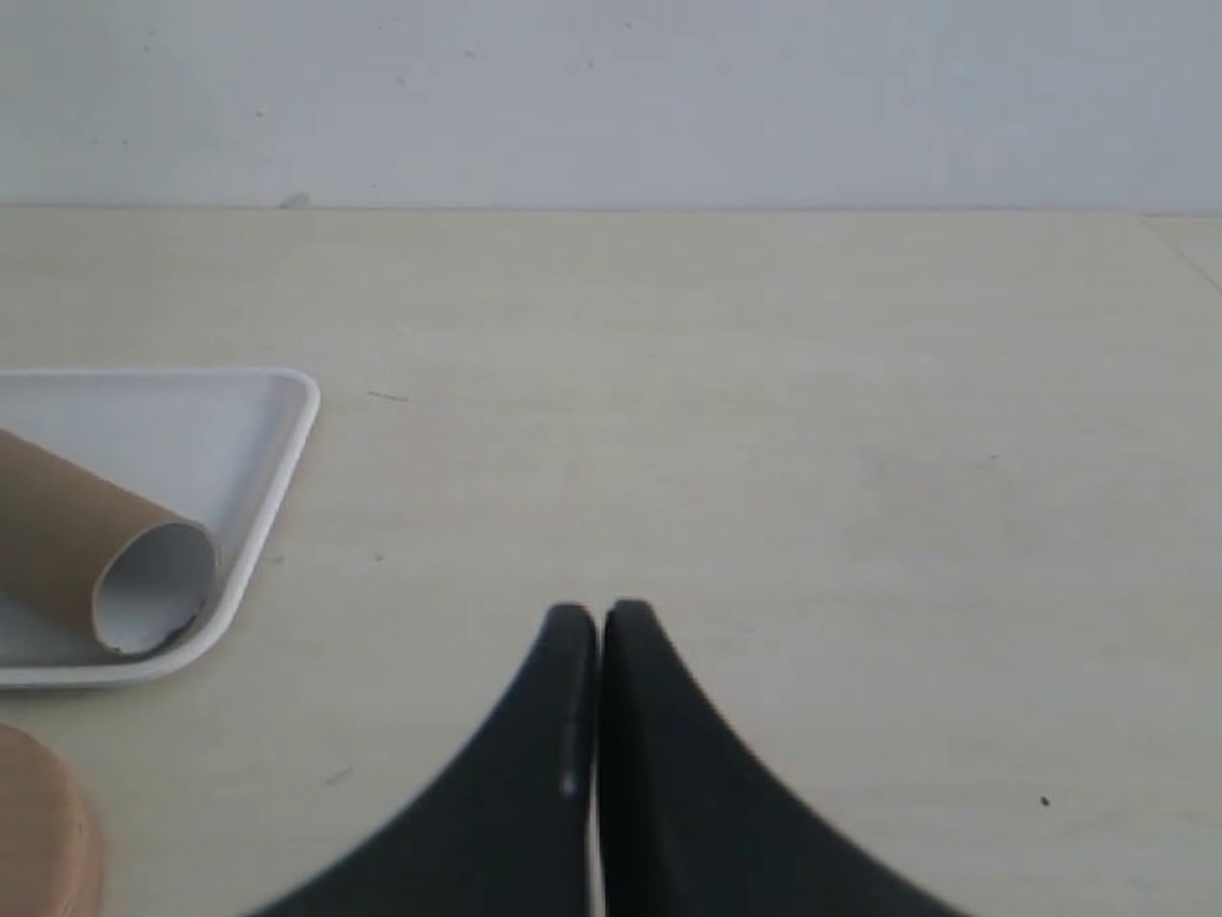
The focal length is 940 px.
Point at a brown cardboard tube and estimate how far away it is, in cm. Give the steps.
Location: (100, 558)
Edge pixels: (53, 617), (117, 485)
Apparent size = sqrt((117 - 53)^2 + (617 - 485)^2) = 147 px
Real size ≈ 4.9 cm
Depth = focal length * real size / apparent size = 940 * 4.9 / 147 = 31.3 cm
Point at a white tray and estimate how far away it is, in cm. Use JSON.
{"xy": [205, 440], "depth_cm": 44.2}
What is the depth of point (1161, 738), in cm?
30.7
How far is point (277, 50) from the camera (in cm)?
61.1
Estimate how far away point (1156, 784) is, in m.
0.294
